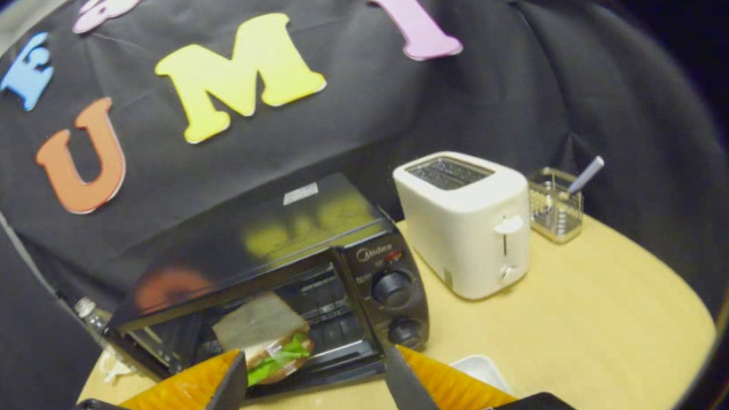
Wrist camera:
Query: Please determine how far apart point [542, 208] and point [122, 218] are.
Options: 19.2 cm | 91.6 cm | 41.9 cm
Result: 91.6 cm
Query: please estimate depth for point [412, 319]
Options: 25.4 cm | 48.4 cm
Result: 25.4 cm
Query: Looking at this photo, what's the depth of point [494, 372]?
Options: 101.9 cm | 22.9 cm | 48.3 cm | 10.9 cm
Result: 22.9 cm
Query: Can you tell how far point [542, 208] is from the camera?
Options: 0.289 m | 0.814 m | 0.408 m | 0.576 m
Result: 0.408 m
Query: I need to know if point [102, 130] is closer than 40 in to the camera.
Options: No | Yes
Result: Yes
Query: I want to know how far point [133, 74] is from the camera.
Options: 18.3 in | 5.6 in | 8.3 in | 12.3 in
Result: 18.3 in
